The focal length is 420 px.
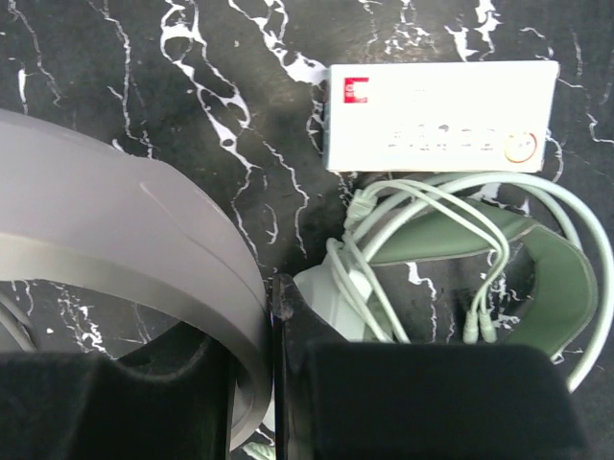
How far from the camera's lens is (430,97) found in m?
0.21

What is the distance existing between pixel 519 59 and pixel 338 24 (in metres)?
0.10

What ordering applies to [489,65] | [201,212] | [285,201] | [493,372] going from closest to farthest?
[493,372] → [201,212] → [489,65] → [285,201]

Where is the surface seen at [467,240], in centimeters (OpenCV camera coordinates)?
(8.3, 0.5, 22.2)

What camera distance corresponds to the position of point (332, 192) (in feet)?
0.87

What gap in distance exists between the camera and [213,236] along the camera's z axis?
3.68 inches

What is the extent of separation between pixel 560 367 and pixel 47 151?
34.5cm

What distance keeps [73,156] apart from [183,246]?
0.03 meters

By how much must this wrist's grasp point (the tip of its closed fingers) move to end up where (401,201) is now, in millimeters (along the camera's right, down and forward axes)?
(72, -35, 97)

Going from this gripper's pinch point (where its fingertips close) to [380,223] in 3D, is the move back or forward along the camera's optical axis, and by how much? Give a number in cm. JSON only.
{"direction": "forward", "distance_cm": 9.0}

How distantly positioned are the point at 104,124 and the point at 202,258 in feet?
0.69

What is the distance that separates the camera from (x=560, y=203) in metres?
0.27

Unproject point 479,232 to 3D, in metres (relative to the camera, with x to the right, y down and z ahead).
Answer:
(0.083, 0.001, 0.208)

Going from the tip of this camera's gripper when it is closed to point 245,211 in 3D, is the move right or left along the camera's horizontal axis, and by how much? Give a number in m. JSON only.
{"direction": "left", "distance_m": 0.023}

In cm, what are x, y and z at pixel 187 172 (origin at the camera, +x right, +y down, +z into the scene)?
(-7.7, -3.7, 26.3)

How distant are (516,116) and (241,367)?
190 mm

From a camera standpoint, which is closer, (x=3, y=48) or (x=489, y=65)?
(x=489, y=65)

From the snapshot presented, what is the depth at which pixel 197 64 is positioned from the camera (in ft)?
0.79

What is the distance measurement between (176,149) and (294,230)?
0.09 m

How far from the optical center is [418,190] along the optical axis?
21.6 cm

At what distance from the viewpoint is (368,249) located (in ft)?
0.73

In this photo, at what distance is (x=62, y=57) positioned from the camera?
240 millimetres

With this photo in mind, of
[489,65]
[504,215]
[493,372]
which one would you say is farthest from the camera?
[504,215]

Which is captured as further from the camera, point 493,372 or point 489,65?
point 489,65

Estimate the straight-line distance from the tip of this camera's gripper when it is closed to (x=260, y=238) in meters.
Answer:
0.13

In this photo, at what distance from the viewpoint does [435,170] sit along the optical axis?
0.23 m

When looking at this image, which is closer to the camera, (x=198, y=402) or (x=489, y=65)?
(x=198, y=402)
